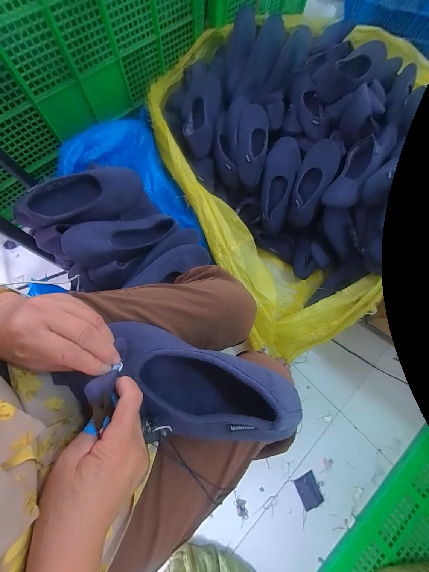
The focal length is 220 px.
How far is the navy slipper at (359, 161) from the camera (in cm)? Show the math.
Opposite edges: (391, 124), (334, 208)
Real size across the line of sight ≈ 30.7 cm
Apparent size = sqrt((391 - 334)^2 + (208 - 124)^2) = 102 px
Distance = focal length * real size / apparent size = 220 * 30.7 / 102 = 66.2 cm
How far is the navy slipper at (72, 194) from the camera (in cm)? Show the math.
Opposite edges: (13, 208), (144, 191)
Real size across the line of sight ≈ 28.4 cm
Apparent size = sqrt((144 - 13)^2 + (208 - 191)^2) = 132 px
Distance = focal length * real size / apparent size = 220 * 28.4 / 132 = 47.3 cm
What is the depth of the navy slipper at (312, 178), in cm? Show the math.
Opposite edges: (333, 140), (291, 225)
Real size across the line of sight ≈ 29.5 cm
Apparent size = sqrt((333 - 291)^2 + (225 - 140)^2) = 95 px
Distance = focal length * real size / apparent size = 220 * 29.5 / 95 = 68.3 cm
